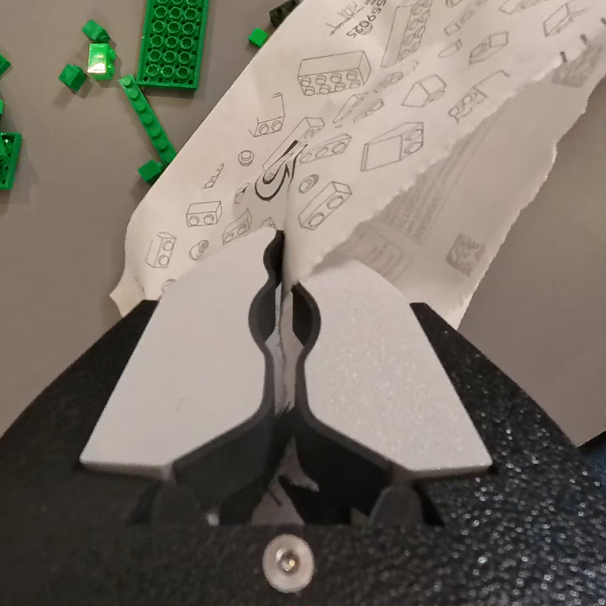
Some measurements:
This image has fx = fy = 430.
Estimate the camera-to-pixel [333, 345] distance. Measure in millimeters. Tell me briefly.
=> Looks like 86 mm.
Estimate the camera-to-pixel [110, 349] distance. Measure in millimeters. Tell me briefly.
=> Looks like 83 mm.
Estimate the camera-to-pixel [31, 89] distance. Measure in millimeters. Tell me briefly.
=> Looks like 218 mm.
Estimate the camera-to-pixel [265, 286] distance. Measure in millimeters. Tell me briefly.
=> Looks like 100 mm.
